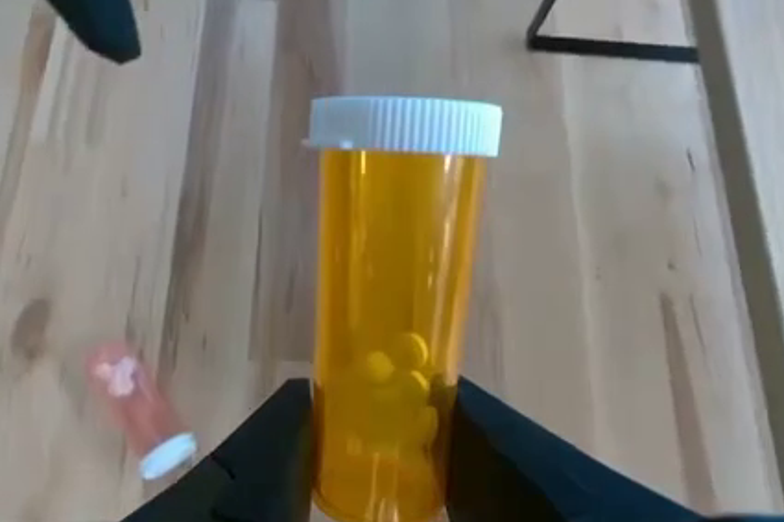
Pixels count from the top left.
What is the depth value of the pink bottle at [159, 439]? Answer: Somewhere near 284 mm.
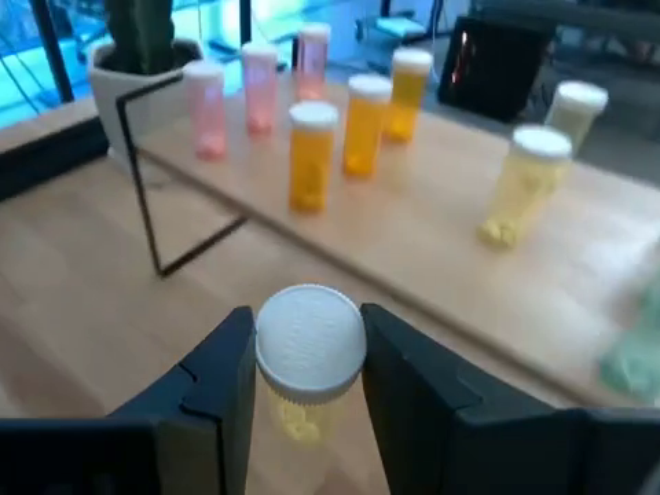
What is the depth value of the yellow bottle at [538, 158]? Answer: Somewhere near 211 mm.
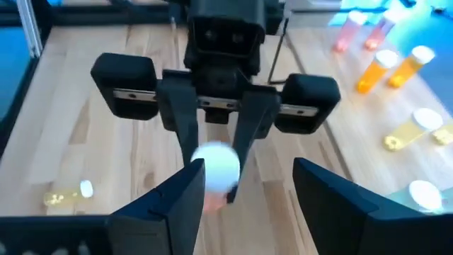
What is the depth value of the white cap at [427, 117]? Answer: Somewhere near 253 mm.
